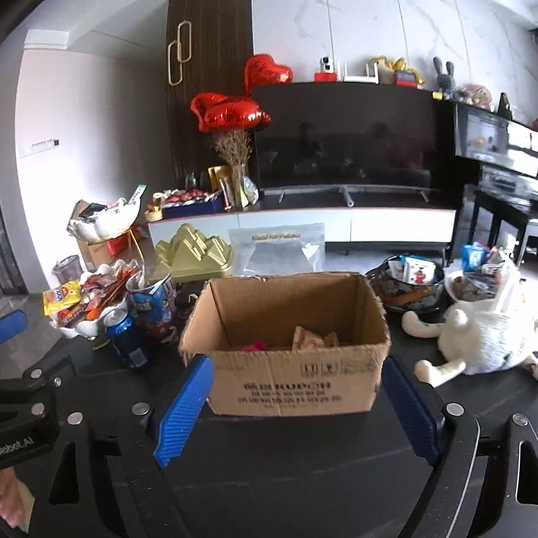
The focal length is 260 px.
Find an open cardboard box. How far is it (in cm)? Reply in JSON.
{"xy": [294, 381], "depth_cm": 28.0}
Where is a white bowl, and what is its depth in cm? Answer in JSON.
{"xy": [83, 327], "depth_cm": 36.0}
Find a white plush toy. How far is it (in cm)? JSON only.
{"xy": [488, 344], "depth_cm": 31.7}
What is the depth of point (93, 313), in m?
0.40
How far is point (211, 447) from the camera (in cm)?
29.3
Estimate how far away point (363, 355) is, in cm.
25.6
